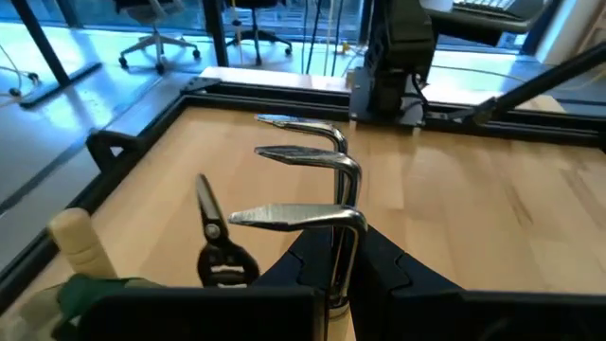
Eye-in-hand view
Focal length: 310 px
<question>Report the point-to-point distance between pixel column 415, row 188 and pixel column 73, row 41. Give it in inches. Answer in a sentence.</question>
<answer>My estimate is 157.6 inches.</answer>
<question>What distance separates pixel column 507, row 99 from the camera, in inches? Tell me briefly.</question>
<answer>18.6 inches.</answer>
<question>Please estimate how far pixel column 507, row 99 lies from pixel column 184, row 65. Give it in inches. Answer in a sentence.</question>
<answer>That's roughly 111.4 inches.</answer>
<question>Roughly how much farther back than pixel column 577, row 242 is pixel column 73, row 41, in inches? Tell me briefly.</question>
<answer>By about 110.1 inches.</answer>
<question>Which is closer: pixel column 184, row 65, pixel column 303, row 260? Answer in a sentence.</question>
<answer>Pixel column 303, row 260 sits closer.</answer>
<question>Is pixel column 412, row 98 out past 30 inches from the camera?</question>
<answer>No.</answer>
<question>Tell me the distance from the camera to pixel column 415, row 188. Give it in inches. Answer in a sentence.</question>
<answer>It's 16.6 inches away.</answer>
